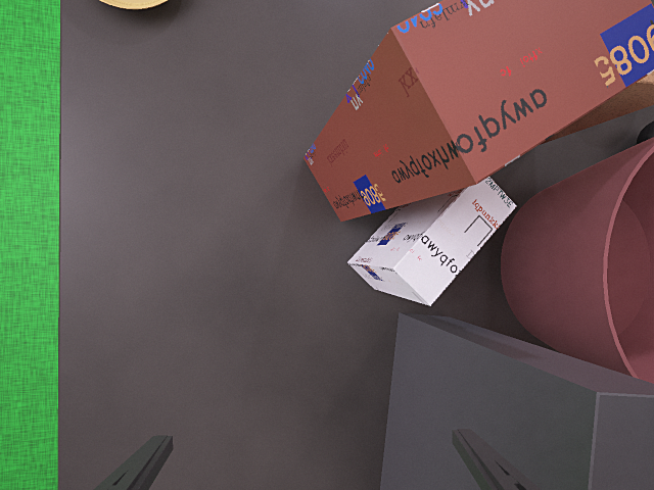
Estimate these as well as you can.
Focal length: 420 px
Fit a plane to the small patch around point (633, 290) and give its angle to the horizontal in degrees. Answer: 0°.
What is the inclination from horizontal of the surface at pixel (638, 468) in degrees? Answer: 0°.
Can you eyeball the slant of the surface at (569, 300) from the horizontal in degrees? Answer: 81°.
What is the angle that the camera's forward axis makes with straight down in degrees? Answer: 11°.
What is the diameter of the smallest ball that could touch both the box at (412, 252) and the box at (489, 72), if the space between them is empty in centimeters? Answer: 1.1 cm.
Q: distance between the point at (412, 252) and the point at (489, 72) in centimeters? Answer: 12.7 cm.
